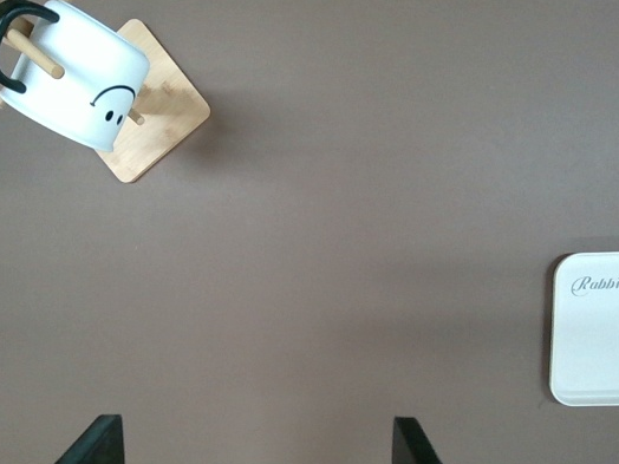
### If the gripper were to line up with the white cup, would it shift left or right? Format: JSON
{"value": "left"}

